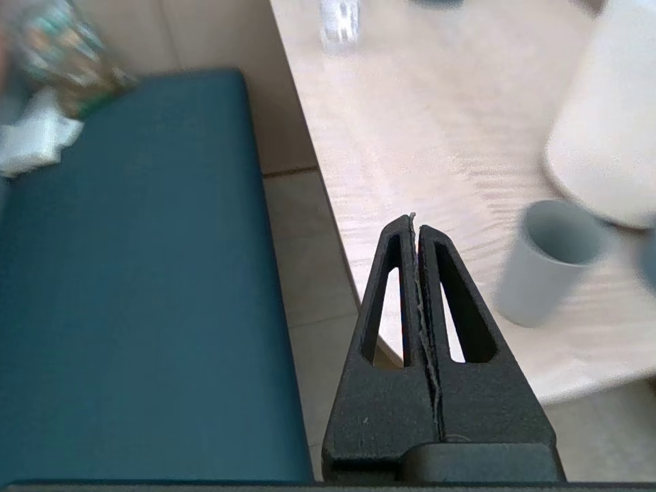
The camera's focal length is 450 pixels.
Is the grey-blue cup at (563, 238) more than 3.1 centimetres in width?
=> yes
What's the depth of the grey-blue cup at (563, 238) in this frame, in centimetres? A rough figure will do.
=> 42 centimetres
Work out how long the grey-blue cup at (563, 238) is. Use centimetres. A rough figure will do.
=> 13 centimetres
